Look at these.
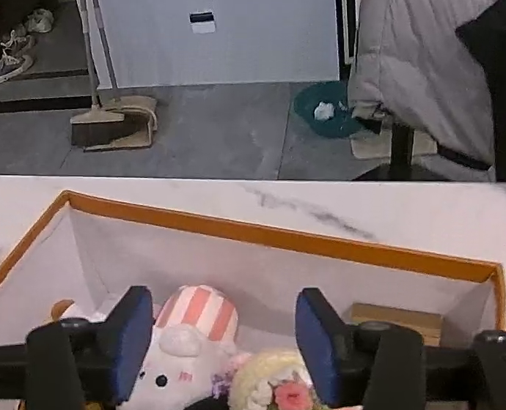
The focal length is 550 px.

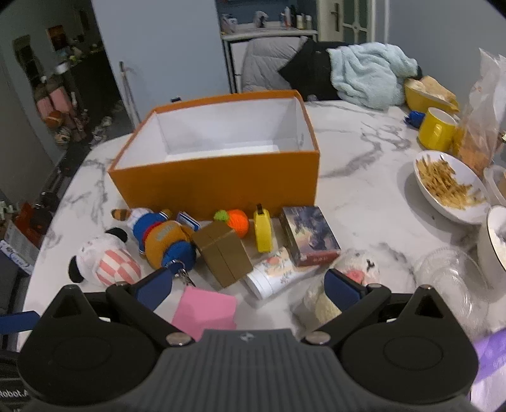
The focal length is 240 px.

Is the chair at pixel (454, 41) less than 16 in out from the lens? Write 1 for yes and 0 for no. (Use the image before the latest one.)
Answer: 0
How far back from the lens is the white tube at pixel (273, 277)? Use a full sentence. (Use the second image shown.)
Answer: The white tube at pixel (273, 277) appears at a camera distance of 9.9 in.
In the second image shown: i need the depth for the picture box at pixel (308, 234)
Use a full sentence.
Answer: The picture box at pixel (308, 234) is at a depth of 10.7 in.
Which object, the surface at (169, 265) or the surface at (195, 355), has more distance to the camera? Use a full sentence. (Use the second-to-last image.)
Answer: Ranking the surface at (169, 265) and the surface at (195, 355) by depth, the farther comes out as the surface at (169, 265).
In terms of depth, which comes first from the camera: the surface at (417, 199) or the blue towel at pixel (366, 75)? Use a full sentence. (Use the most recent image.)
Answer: In the comparison between the surface at (417, 199) and the blue towel at pixel (366, 75), the closer to the camera is the surface at (417, 199).
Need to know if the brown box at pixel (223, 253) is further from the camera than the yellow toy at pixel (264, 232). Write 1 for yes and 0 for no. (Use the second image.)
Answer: 0
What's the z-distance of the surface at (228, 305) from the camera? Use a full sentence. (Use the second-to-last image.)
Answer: In camera coordinates, the surface at (228, 305) has a depth of 14.2 in.
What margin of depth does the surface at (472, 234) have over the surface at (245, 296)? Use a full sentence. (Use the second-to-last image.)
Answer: The additional distance from the camera to the surface at (472, 234), beyond the surface at (245, 296), is 3.3 in.
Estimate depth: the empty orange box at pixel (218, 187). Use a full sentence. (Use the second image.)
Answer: The range from the camera to the empty orange box at pixel (218, 187) is 11.3 in.
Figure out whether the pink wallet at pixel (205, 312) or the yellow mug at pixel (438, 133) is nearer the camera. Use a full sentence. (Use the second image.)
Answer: From the camera's viewpoint, the closer of the yellow mug at pixel (438, 133) and the pink wallet at pixel (205, 312) is the pink wallet.
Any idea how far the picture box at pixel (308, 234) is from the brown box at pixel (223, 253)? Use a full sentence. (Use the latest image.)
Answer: The picture box at pixel (308, 234) and the brown box at pixel (223, 253) are 4.1 in apart.
